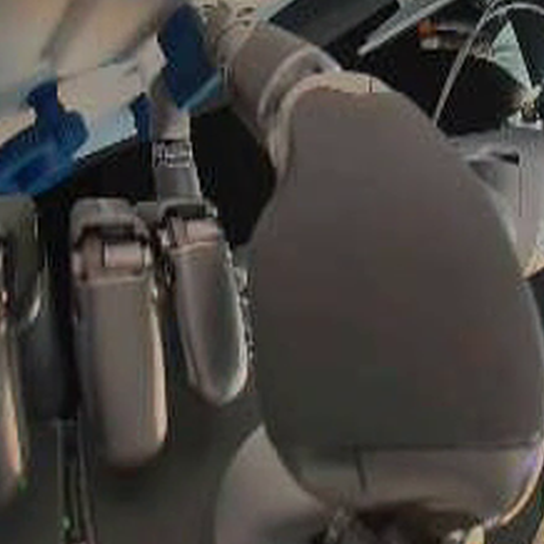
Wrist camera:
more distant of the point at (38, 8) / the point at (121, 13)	The point at (121, 13).
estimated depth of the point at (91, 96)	15 cm.
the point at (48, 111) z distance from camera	11 cm.
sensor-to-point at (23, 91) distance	10 cm.
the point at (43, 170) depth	15 cm.
